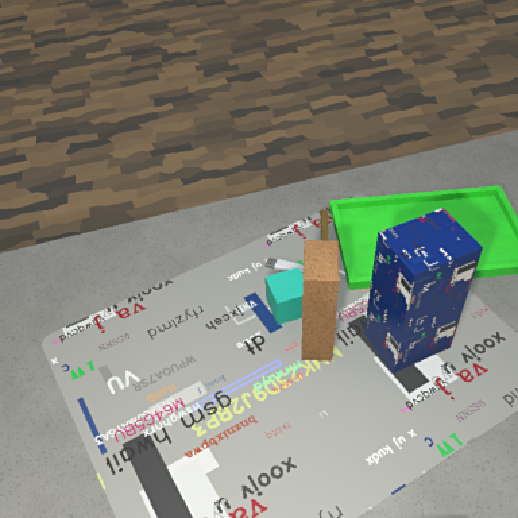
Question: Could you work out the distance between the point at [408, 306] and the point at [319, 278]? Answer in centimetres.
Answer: 8

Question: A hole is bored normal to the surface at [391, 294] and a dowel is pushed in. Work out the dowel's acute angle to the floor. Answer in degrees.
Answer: 0

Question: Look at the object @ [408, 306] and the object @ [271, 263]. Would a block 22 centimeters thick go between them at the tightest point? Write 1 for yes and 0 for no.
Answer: 0

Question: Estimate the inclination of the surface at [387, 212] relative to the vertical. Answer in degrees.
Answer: 89

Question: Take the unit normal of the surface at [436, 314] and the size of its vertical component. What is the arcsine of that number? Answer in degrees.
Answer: 0

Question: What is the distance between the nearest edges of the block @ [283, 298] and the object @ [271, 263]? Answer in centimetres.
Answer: 2

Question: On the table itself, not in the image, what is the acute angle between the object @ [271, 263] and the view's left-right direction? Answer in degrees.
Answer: 21

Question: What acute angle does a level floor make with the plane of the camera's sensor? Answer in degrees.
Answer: 43

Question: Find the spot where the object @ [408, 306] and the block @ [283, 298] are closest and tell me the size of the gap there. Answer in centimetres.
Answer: 6

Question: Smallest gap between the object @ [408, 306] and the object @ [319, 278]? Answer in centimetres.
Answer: 3

